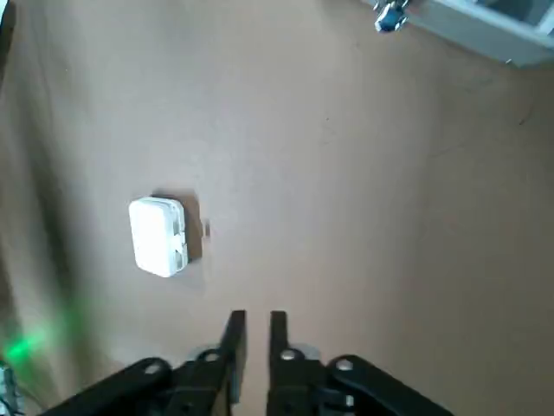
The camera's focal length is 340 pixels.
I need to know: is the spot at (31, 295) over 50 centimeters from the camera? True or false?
true
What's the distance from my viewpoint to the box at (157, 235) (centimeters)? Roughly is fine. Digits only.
46
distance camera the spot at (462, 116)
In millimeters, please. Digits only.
339
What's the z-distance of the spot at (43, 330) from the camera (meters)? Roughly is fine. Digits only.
0.71
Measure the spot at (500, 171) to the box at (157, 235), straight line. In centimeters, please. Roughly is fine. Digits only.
42
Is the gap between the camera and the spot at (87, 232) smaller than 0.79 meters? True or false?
true
